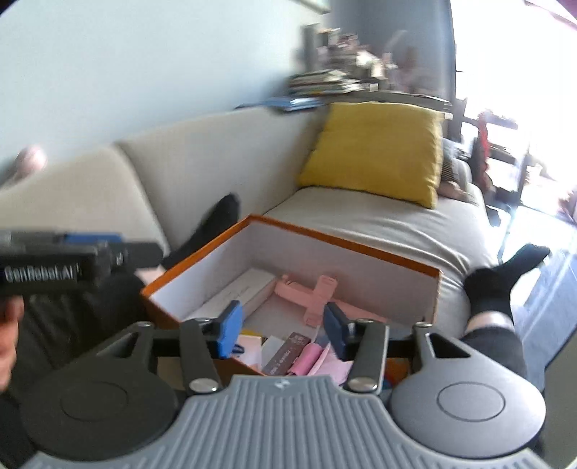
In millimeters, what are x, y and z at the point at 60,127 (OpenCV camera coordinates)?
(-507, -267, 426)

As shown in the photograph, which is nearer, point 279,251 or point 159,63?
point 279,251

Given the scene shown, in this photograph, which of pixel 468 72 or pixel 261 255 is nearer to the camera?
pixel 261 255

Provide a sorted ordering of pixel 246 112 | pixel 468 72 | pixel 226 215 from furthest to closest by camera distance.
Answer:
pixel 468 72 > pixel 246 112 > pixel 226 215

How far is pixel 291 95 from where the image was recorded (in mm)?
1125

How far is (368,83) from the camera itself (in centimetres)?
121.6

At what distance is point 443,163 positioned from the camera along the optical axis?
30.28 inches

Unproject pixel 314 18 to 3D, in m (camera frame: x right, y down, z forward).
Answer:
(0.189, -1.294, 1.158)

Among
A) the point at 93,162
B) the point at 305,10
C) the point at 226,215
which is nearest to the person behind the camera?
the point at 93,162

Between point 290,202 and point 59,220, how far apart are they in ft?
1.856

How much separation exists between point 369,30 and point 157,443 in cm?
254.8

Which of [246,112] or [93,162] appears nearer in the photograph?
[93,162]

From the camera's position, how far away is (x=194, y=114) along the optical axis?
0.758 metres

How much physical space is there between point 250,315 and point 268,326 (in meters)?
0.032

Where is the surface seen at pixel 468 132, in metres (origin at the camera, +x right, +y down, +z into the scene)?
(1.177, -0.701, 1.315)

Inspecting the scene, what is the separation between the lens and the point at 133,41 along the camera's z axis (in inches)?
19.86

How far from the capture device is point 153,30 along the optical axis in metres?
0.536

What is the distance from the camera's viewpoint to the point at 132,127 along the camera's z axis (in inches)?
23.59

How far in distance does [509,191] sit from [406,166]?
1.743 m

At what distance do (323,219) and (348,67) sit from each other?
3.718 feet

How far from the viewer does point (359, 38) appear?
166.5 centimetres

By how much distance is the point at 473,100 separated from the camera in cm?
112.2

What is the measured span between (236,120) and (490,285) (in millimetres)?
678
